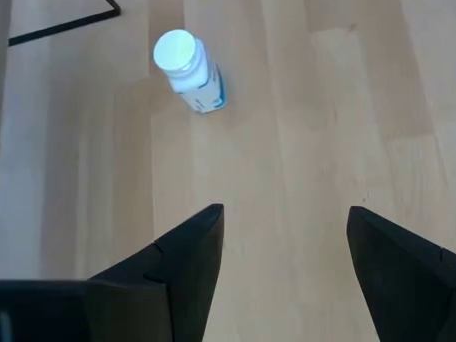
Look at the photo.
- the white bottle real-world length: 8.9 centimetres.
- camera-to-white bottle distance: 27.1 centimetres.
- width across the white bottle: 4.1 centimetres.
